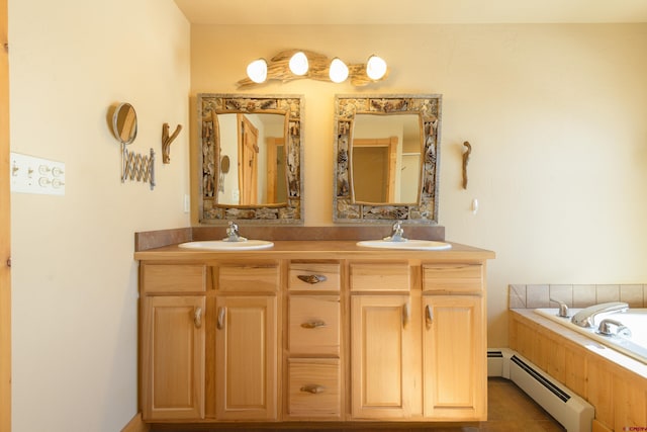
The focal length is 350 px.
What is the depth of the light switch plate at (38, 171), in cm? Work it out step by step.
Edges: (10, 173), (65, 173)
True size ~ 15.9 cm
Size in pixels = 65 - 10 = 55 px
Distance from the camera = focal length * true size / size in pixels = 350 * 15.9 / 55 = 101.2 cm
